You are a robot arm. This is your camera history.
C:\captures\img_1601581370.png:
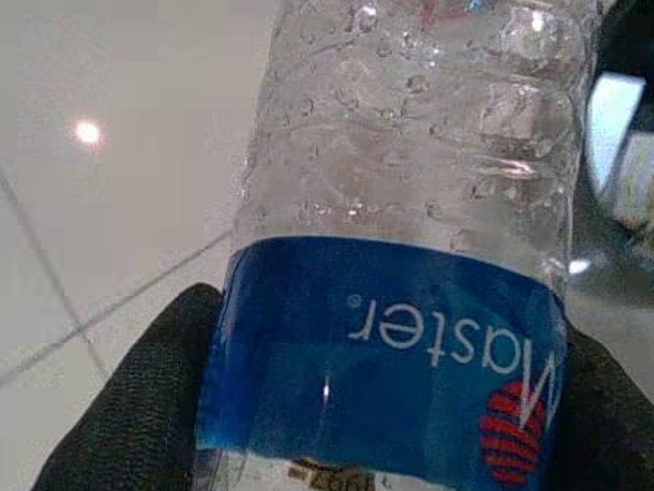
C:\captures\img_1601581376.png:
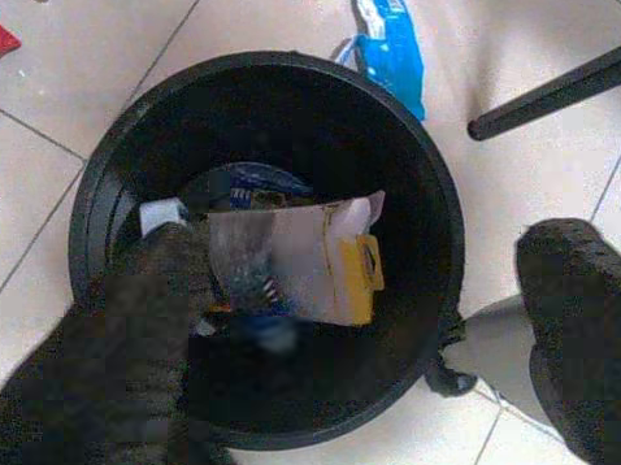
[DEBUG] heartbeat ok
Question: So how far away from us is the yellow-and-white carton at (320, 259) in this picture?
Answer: About 45.8 cm.

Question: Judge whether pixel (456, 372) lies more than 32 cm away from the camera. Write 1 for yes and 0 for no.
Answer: 1

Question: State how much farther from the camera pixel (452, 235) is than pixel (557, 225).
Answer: About 28.1 cm.

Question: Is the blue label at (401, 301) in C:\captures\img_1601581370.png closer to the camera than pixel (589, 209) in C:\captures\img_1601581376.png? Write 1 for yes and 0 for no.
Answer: 1

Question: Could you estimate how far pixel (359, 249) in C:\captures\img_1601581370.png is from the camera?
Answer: About 7.1 cm.

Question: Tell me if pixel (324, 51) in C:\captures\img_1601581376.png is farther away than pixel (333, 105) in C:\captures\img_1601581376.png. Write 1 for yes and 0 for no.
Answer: 1

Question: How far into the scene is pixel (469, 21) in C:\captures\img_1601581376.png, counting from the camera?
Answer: About 64.4 cm.

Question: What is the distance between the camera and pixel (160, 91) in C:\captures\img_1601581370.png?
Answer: About 67.1 cm.

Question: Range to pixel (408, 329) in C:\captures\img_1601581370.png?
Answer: About 6.8 cm.

